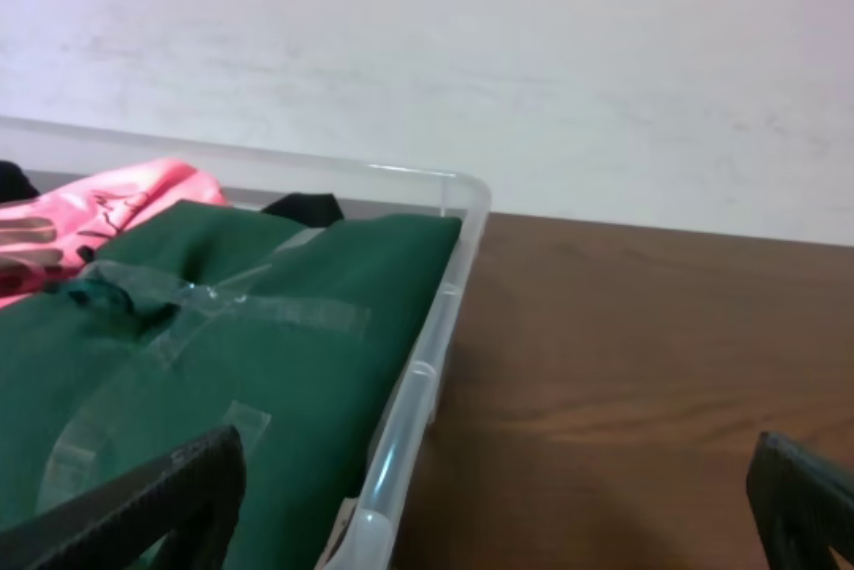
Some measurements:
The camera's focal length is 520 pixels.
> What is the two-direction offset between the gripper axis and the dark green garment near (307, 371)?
61 mm to the left, 24 mm down
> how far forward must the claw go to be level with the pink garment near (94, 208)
159 mm
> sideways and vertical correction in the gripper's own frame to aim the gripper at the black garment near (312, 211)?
119 mm to the left, 23 mm down
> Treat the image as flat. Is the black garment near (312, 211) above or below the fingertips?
above
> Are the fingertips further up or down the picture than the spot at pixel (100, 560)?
up
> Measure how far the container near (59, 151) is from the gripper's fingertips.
394 mm
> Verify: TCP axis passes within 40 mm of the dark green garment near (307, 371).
no
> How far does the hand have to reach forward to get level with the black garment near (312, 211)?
245 mm
